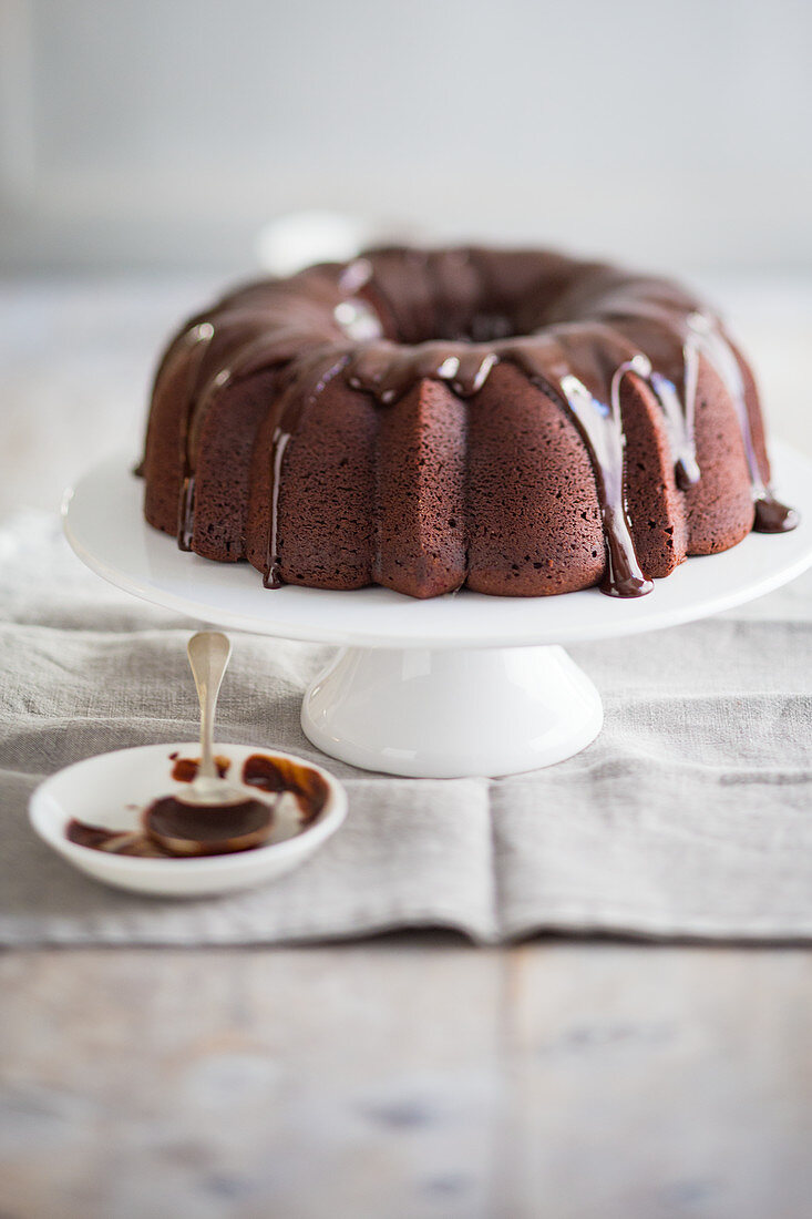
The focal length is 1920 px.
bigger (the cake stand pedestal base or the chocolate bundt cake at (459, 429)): The chocolate bundt cake
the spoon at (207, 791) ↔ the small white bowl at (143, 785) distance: 2.5 cm
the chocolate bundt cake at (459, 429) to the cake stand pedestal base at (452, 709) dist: 11.2 cm
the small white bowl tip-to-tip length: 10.6 cm
